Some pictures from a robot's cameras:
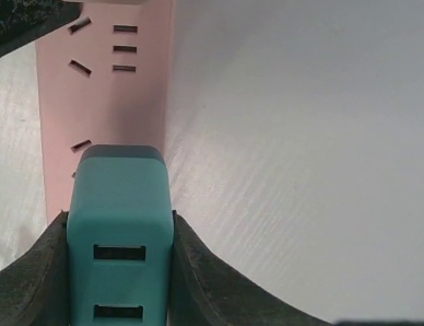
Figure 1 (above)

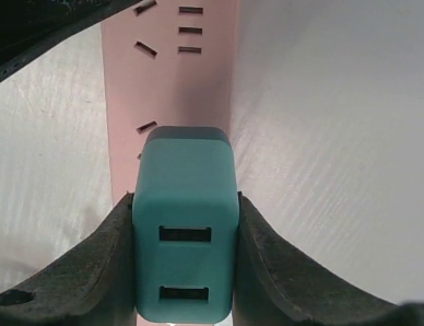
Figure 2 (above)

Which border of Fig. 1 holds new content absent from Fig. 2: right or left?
right
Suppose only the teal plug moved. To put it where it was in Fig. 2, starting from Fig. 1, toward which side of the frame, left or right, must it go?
right
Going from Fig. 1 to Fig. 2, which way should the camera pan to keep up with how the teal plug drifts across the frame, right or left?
right
